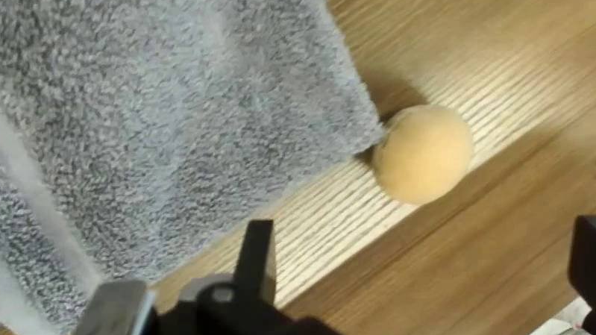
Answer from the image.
Operator: I'm about to grab the tan ball. How wide is it, in cm?
Robot: ~5 centimeters
Operator: Let me know the depth of the tan ball. In cm, please.
Robot: ~25 centimeters
